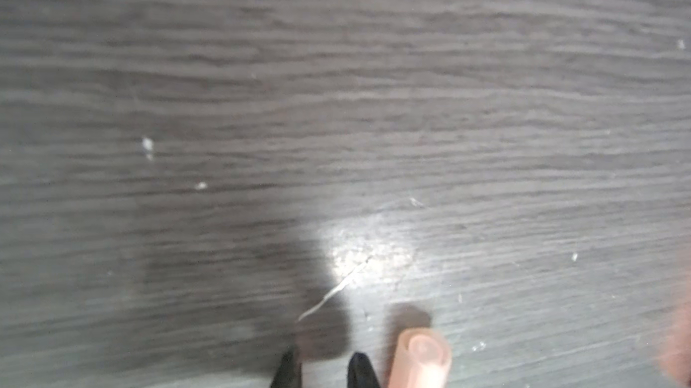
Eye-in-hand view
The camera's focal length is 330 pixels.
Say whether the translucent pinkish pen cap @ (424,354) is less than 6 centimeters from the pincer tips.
yes
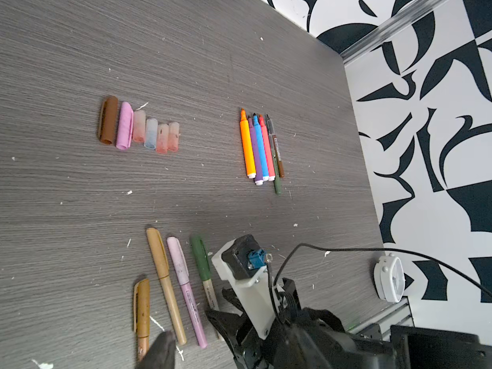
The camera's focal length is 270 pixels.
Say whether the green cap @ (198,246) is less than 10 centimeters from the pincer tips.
no
